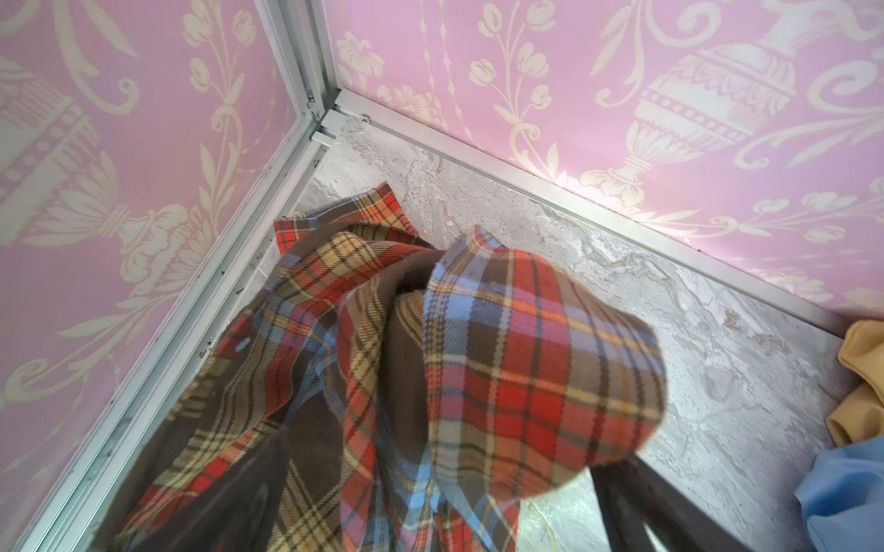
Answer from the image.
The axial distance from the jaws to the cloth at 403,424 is 1.9 centimetres.
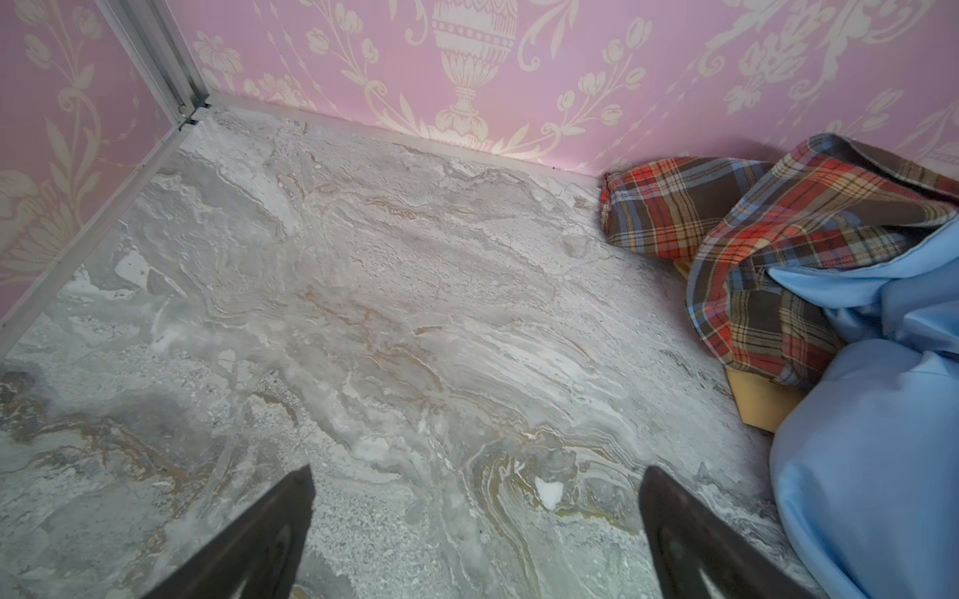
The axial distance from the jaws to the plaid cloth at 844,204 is 19.6 centimetres.
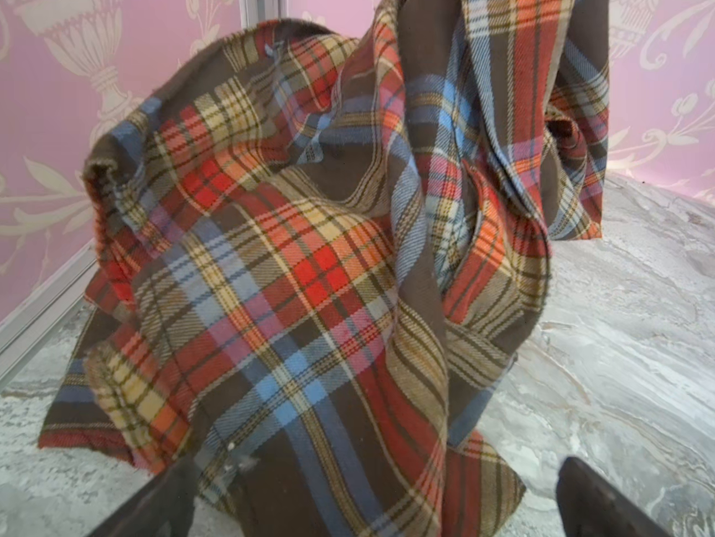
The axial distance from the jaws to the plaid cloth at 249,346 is 4.6 centimetres.
